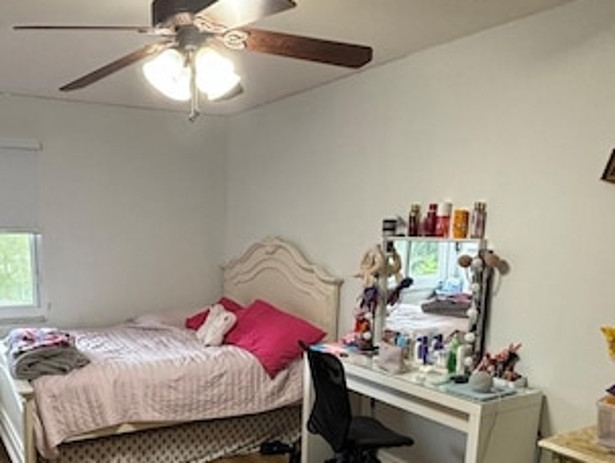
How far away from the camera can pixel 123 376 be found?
3.04 metres

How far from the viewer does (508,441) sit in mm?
2610

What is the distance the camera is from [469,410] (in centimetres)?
254

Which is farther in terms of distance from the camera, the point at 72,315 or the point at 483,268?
the point at 72,315

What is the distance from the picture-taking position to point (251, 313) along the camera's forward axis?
4.08m

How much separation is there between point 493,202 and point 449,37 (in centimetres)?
84

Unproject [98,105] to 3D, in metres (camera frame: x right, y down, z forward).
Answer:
(-1.61, -0.95, 4.43)

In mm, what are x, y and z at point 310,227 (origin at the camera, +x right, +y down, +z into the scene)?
(-4, -2, 4126)

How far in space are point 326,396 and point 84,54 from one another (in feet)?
7.22

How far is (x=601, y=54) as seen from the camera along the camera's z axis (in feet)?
8.74

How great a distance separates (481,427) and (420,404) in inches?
14.2

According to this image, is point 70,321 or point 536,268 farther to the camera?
point 70,321

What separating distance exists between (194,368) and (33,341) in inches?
37.8

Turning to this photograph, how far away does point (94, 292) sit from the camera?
173 inches

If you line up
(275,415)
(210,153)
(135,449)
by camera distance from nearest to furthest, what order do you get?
(135,449) < (275,415) < (210,153)

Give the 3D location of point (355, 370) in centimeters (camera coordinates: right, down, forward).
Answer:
(25, 76, 313)

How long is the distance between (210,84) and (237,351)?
6.01ft

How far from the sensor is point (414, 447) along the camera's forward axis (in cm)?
331

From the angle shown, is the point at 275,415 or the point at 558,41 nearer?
the point at 558,41

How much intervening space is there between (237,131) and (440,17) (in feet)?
8.01

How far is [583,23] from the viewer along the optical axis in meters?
2.72

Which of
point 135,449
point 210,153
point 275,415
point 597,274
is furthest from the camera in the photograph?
point 210,153

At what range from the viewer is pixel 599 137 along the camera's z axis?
2650 mm
